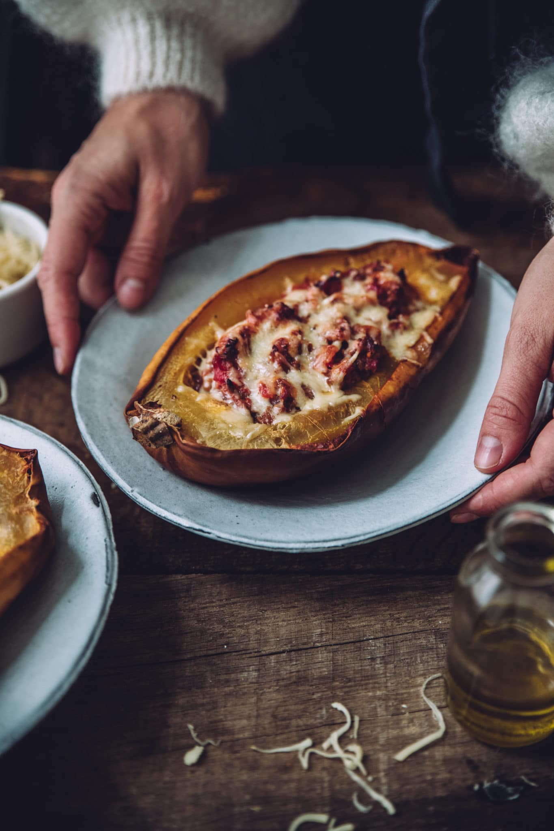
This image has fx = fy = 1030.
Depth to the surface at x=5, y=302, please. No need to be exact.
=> Roughly 645 mm.
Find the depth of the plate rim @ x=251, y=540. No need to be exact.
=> About 509 mm from the camera.
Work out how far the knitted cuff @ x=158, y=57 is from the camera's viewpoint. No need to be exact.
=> It's 722 mm away.
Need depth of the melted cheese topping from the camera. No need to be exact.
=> Somewhere near 581 mm.
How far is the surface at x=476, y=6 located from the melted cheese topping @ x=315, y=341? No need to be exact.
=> My estimate is 247 mm.
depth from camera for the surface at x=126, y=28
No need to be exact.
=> It's 729 mm away.
